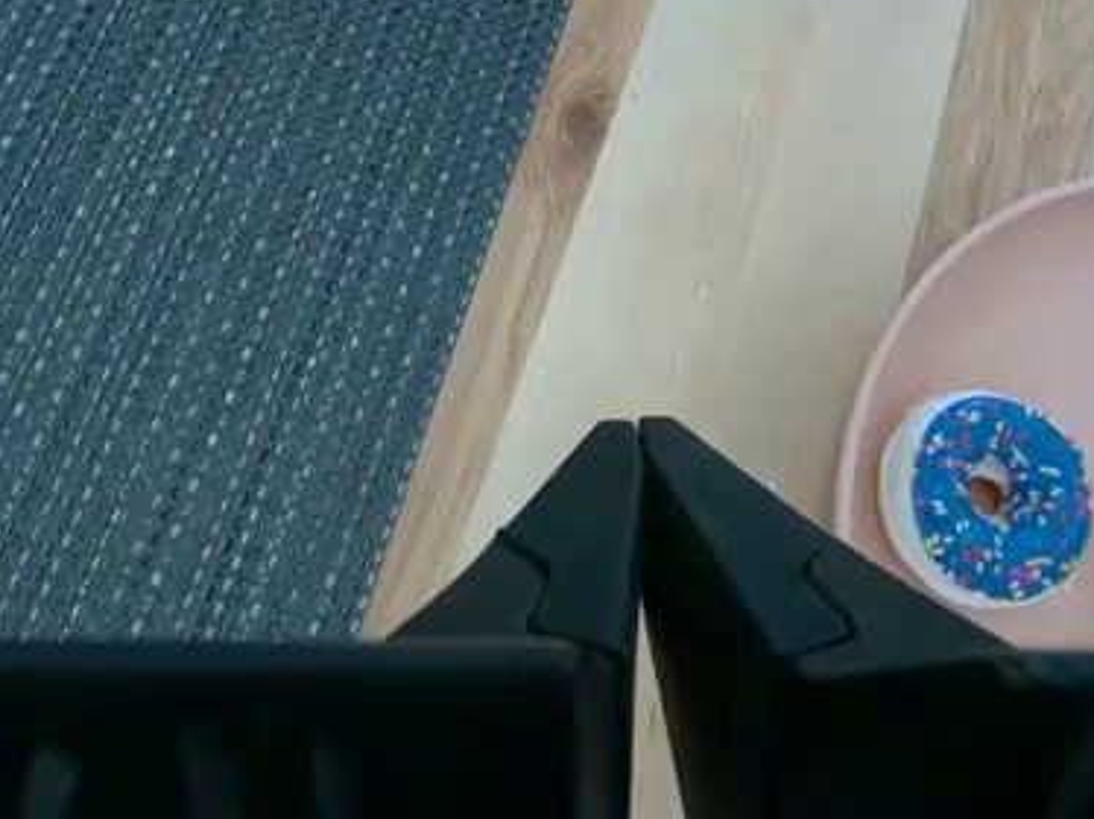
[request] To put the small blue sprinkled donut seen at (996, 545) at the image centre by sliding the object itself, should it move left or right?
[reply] Left.
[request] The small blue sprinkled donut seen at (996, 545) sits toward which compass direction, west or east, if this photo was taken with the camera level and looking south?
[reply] West.
